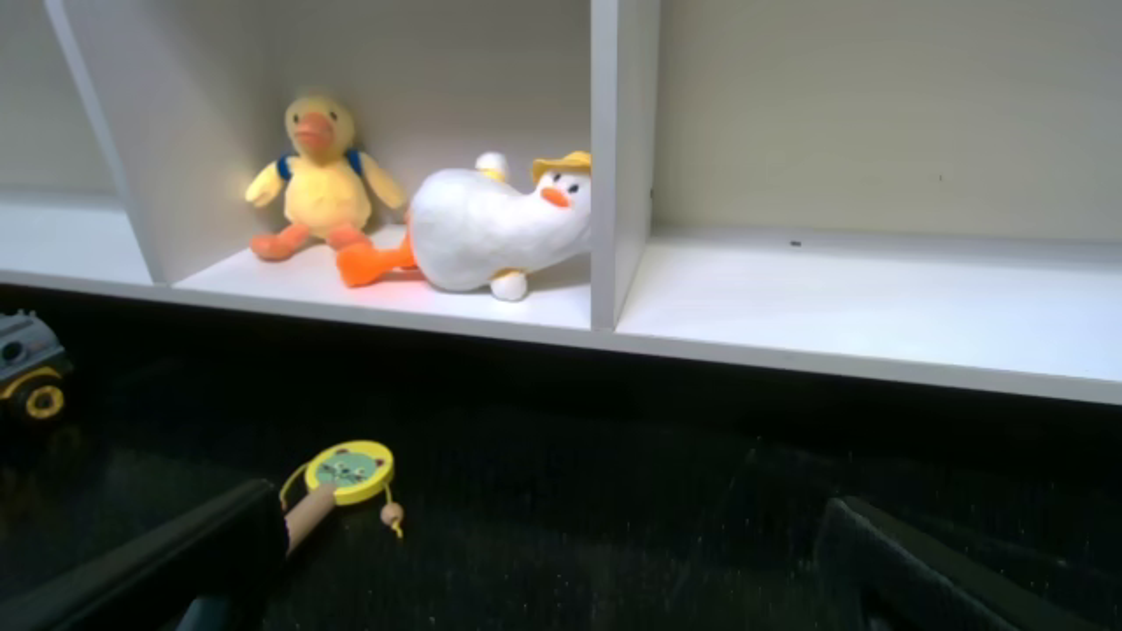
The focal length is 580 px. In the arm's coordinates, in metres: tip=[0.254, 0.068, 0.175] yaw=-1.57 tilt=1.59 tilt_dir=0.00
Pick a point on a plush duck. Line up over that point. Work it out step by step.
Plush duck: pixel (488, 235)
Going straight down, the gripper lands: below the image
Gap right in the image ≈ -0.049 m
Gap up in the image ≈ 0.250 m
Image right, in the arm's axes = (cos(yaw), sin(yaw)) = (cos(-1.57), sin(-1.57)) = (0.001, -1.000)
Image up, in the arm's axes = (-sin(yaw), cos(yaw)) = (1.000, 0.001)
Move = gap right × image right + gap up × image up = -0.049 × (0.001, -1.000) + 0.250 × (1.000, 0.001) = (0.250, 0.049) m
Target = tip + move = (0.254, 0.068) + (0.250, 0.049) = (0.504, 0.117) m
Length of the move = √(0.250² + 0.049²) = 0.255 m
Lined up already (within 0.02 m)? 0.255 ≥ 0.02, so no
